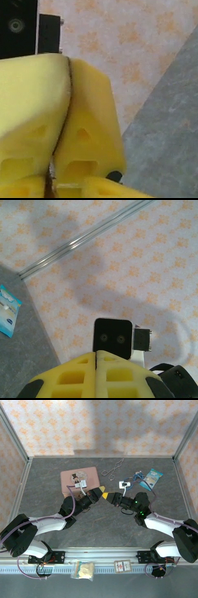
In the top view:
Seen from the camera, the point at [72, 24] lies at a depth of 0.70 m.
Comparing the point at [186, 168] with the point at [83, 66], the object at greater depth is the point at [186, 168].
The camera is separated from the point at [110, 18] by 0.72 m.
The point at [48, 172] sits 0.09 m from the camera.
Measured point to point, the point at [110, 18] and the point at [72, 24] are 0.09 m apart.
